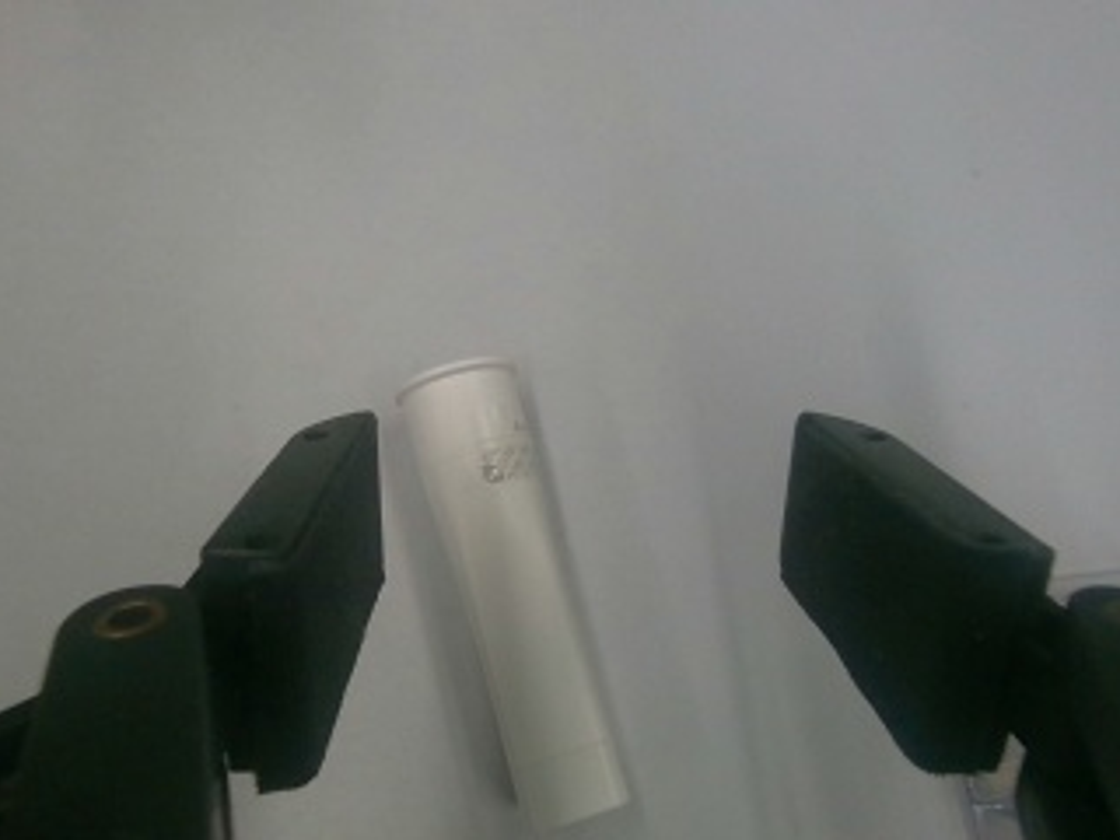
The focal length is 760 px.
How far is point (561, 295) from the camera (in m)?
0.185
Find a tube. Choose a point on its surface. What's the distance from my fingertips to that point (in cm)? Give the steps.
Where the fingertips would meet: pixel (561, 464), depth: about 11.2 cm
Tube: pixel (512, 593), depth: about 14.2 cm
Forward = object depth - fingertip depth = 14.2 - 11.2 = 3.0 cm
Right of the fingertips: about -0.7 cm
Down from the fingertips: about 2.6 cm
Distance = sqrt(forward^2 + right^2 + down^2) = sqrt(3.0^2 + (-0.7)^2 + 2.6^2) = 4.0 cm
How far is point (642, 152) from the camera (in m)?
0.198
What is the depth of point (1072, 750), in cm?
5.9
